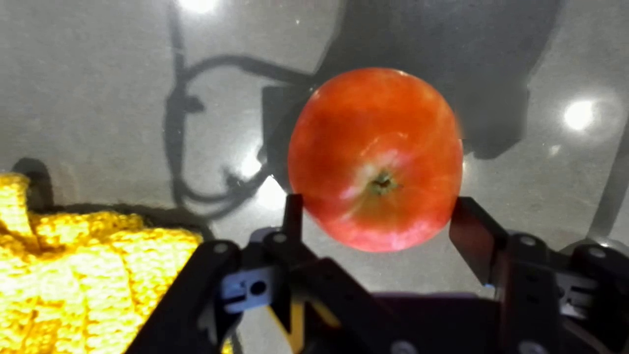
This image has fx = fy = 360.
The breadth of the red apple seen at 376,142 is about 7.4 centimeters.
The z-distance from the camera to the red apple seen at 376,142 is 13.8 centimeters.
